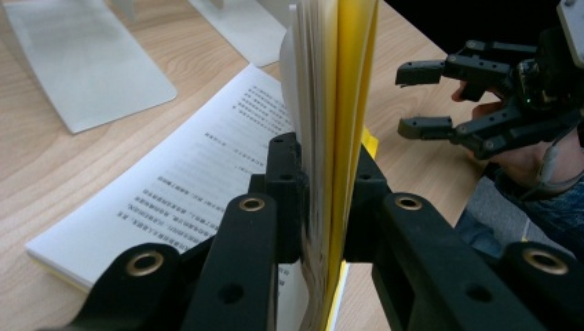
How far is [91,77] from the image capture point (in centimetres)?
22.7

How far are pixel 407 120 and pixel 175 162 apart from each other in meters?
0.187

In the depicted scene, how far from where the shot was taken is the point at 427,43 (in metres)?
0.492

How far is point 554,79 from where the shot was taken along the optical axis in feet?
0.703

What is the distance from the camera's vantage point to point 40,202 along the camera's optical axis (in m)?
0.174

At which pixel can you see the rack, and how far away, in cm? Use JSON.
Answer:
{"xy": [81, 58], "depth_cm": 23.3}

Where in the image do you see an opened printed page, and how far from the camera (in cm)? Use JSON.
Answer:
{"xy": [200, 171], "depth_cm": 22.1}

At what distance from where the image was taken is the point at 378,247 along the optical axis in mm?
84

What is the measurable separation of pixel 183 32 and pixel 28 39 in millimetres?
120

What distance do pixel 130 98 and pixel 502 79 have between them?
0.304m

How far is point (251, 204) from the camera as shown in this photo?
3.14 inches

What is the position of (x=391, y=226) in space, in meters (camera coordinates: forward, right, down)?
(0.072, 0.024, 0.015)

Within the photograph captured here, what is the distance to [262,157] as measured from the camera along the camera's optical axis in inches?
9.74

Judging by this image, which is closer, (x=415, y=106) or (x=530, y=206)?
(x=530, y=206)

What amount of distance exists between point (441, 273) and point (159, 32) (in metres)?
0.310

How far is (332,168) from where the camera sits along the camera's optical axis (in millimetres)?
77

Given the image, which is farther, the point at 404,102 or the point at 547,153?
the point at 404,102

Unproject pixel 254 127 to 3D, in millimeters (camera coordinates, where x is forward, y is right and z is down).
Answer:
(261, -33, -33)

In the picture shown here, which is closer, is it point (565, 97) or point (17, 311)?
point (17, 311)
